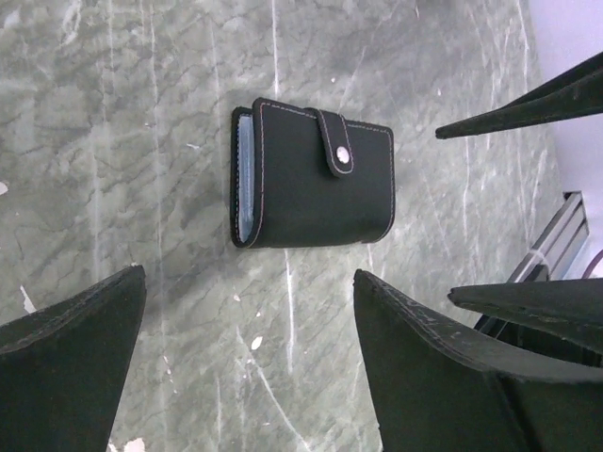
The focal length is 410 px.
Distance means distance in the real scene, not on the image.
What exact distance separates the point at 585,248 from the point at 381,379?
64.9 cm

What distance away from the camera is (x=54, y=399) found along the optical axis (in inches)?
3.19

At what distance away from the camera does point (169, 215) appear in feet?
0.614

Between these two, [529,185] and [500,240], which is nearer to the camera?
[500,240]

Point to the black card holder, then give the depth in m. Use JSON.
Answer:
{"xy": [319, 180], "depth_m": 0.218}

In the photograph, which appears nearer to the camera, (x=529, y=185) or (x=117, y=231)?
(x=117, y=231)

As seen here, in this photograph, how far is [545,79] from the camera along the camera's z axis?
560mm

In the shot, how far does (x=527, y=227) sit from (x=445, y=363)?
473 millimetres

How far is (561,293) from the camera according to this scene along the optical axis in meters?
0.183

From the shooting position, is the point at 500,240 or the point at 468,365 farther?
the point at 500,240

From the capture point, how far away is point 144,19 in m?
0.181

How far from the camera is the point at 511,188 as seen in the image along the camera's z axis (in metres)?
0.458

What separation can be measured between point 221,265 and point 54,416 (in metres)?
0.128

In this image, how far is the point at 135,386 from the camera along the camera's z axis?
17.4 centimetres

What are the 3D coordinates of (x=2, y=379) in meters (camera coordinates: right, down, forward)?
(-0.051, 0.026, 0.064)

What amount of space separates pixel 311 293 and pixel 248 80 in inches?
5.08

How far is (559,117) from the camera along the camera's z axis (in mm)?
152

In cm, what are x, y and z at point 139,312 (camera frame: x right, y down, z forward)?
(-5.7, 3.1, 13.9)
